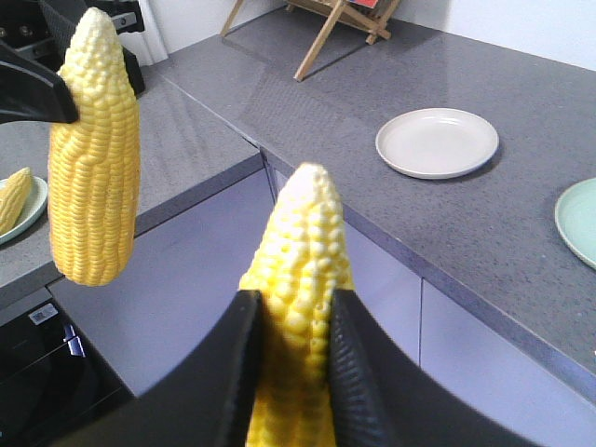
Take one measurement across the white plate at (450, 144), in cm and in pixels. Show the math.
Physical size ≈ 20.4 cm
Edge pixels: (375, 144), (499, 144)
Size in the image = 499 - 375 = 124 px
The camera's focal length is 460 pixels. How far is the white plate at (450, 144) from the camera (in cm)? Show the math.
Distance from the camera = focal length * physical size / size in the image = 460 * 20.4 / 124 = 75.7 cm
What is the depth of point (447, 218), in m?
0.688
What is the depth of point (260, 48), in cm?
130.9
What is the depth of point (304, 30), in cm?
135.1
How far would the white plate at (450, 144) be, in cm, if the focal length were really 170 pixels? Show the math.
Distance from the camera = focal length * physical size / size in the image = 170 * 20.4 / 124 = 28.0 cm
